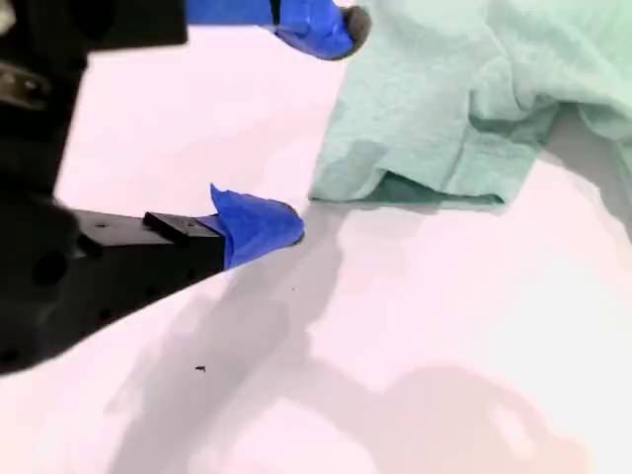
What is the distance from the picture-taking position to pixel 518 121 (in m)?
0.155

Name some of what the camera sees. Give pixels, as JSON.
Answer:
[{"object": "sleeve", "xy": [434, 159]}]
